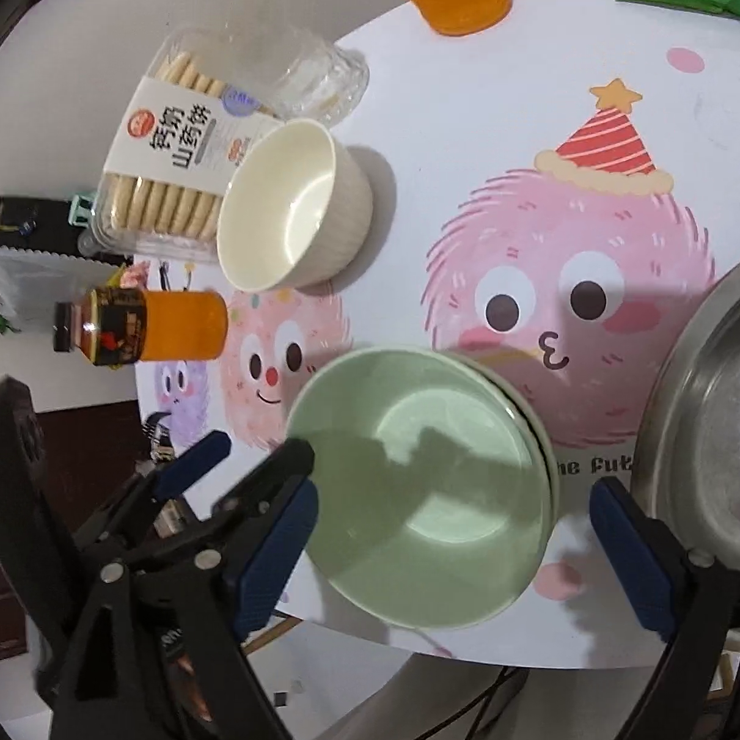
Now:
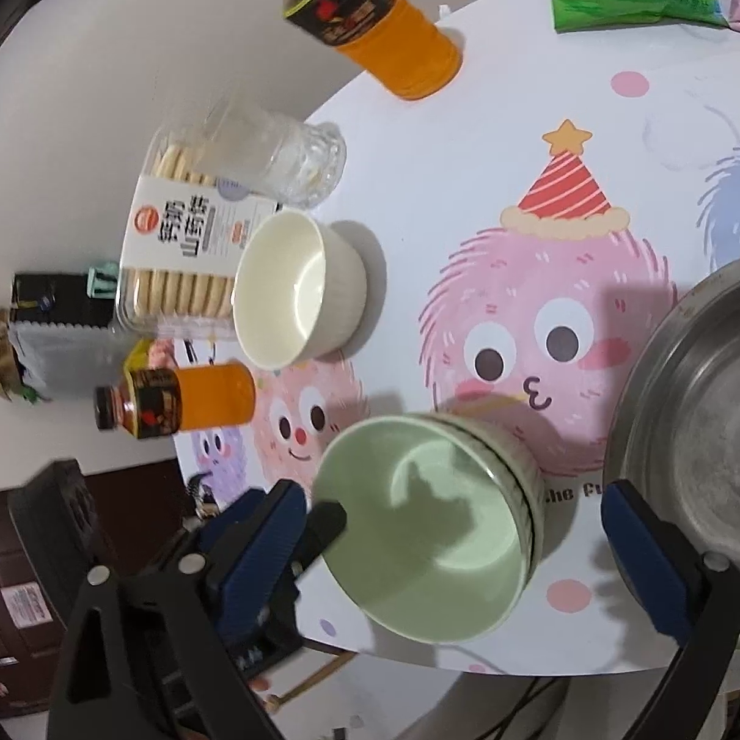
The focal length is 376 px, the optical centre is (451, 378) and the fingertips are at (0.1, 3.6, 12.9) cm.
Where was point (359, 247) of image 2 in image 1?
[370, 174]
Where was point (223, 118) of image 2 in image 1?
[247, 16]
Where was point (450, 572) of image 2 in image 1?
[433, 544]
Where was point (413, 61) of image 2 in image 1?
out of view
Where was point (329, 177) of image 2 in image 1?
[347, 100]
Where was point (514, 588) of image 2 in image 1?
[517, 570]
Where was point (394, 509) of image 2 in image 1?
[375, 464]
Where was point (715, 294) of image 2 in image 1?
out of view
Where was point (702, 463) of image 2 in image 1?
[720, 452]
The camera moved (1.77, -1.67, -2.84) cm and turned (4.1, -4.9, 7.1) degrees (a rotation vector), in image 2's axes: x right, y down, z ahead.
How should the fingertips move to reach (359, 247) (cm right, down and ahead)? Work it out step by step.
Same point in image 1: (370, 174)
Lens distortion: too large to triangulate
Estimated depth ≈ 27.0 cm
Right of the camera ≈ -7.0 cm
Down from the camera ≈ -10.0 cm
From the fingertips = (right, down, depth) - fingertips = (-7.0, -10.0, 27.0) - (0.1, 3.6, 12.9) = (-7.1, -13.6, 14.1) cm
Would the fingertips close on that exact spot? no
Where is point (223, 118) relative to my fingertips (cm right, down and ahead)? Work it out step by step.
Same point in image 1: (247, 16)
Lens distortion: too large to triangulate
Estimated depth ≈ 17.4 cm
Right of the camera ≈ -15.5 cm
Down from the camera ≈ -17.7 cm
From the fingertips = (right, down, depth) - fingertips = (-15.5, -17.7, 17.4) - (0.1, 3.6, 12.9) = (-15.6, -21.3, 4.5) cm
Would the fingertips close on that exact spot? no
